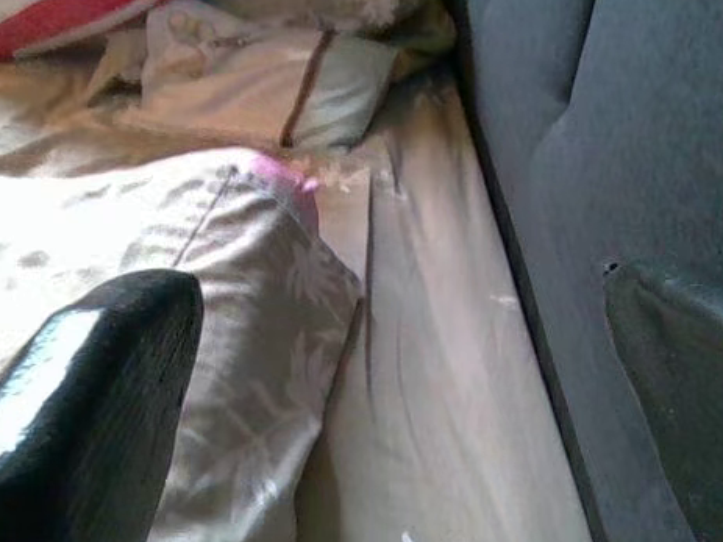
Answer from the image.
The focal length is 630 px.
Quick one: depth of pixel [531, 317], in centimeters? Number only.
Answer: 50.4
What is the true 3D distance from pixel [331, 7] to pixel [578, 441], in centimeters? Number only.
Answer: 57.6
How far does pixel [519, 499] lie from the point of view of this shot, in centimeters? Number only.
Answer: 40.2
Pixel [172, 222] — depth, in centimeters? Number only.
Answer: 41.6
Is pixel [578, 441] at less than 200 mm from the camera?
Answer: no
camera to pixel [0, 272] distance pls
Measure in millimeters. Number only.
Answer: 408
